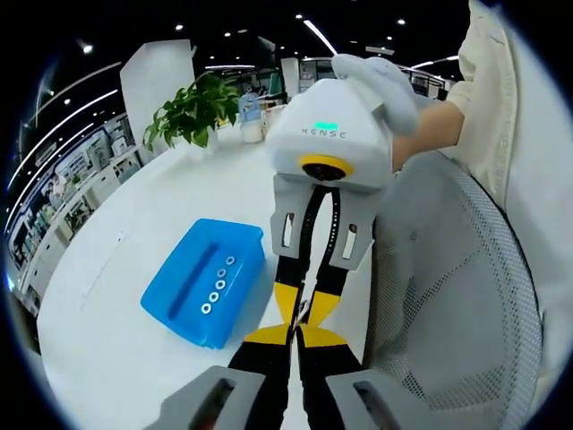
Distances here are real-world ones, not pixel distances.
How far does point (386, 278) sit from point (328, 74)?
19.524ft

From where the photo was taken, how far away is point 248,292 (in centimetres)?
23.3

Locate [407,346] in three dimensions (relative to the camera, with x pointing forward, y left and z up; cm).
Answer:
(15.2, -12.0, -12.4)

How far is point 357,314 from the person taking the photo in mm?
203

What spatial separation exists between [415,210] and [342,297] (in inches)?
6.74

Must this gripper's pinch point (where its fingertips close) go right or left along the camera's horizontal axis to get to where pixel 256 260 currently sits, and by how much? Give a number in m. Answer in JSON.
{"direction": "left", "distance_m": 0.057}

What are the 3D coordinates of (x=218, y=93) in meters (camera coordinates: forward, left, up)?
(0.468, 0.266, 0.467)

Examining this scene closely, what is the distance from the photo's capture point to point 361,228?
0.427 ft

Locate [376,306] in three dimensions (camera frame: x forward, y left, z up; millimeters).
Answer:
(228, -108, -102)

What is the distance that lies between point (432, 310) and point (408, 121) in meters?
0.192

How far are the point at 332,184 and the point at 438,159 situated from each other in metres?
0.220

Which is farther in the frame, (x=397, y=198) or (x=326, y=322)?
(x=397, y=198)

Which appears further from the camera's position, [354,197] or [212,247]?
[212,247]

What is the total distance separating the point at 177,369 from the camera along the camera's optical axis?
153mm

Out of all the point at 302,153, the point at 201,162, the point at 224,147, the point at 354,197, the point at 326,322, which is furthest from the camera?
the point at 224,147

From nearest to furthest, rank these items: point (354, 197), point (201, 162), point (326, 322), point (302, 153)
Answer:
point (302, 153)
point (354, 197)
point (326, 322)
point (201, 162)

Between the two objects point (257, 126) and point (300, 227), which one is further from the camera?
point (257, 126)

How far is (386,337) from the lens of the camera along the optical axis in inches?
7.25

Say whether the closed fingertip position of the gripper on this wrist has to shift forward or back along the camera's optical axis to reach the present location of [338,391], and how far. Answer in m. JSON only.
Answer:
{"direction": "back", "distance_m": 0.071}

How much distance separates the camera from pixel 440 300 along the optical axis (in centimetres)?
15.3

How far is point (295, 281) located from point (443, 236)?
0.635 feet

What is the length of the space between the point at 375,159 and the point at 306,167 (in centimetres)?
3.2

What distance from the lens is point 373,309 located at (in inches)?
8.93

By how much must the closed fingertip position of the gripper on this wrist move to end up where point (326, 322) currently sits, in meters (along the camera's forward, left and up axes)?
(0.085, -0.031, -0.047)

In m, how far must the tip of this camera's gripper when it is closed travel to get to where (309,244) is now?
0.060

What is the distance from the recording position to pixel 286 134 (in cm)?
7.3

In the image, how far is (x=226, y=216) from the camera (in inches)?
14.03
